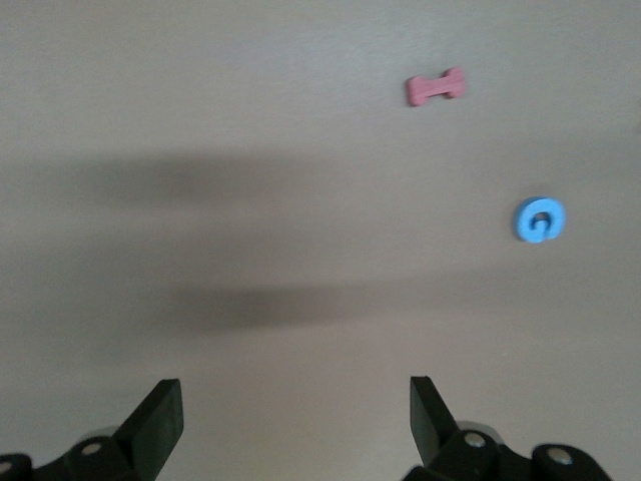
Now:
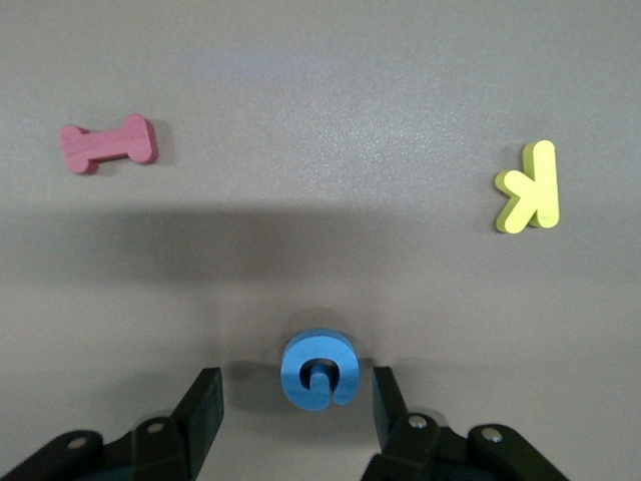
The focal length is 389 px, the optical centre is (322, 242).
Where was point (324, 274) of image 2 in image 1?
[548, 162]
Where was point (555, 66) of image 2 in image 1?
out of view
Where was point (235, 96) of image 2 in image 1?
[511, 53]
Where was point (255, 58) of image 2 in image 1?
[526, 27]
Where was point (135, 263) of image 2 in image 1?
[442, 159]
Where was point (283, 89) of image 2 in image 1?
[540, 47]
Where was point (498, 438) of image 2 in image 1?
on the gripper
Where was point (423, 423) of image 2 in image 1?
on the gripper
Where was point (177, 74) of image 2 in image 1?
[478, 39]
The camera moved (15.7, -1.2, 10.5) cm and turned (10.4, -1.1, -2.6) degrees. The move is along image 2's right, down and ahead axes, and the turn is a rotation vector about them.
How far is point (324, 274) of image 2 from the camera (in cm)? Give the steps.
Match in image 1: (548, 162)
Lens distortion: small
Corrected for the turn = (548, 162) rotated by (-10.4, 1.1, 2.6) degrees = (556, 244)
Disparity in x = 556 - 324 = 232 px
Pixels from centre = 556 - 322 = 234 px
Depth = (focal length * move right - pixels from centre * move ahead) / disparity = (389 * 15.7 - 234 * 10.5) / 232 = (6107.3 - 2457) / 232 = 3650.3 / 232 = 15.7 cm
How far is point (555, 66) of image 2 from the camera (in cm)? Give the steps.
Match in image 1: out of view, so can't triangulate
Estimated depth ~ 14.7 cm
